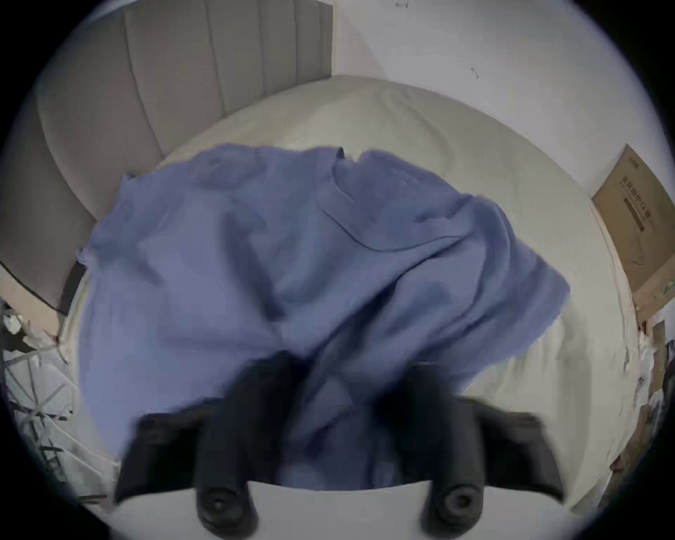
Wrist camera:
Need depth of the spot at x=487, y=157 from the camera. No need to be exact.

24 centimetres from the camera.

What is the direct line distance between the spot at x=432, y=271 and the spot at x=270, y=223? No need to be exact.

Close to 14 centimetres.

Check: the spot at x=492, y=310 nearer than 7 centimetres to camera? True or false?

False.

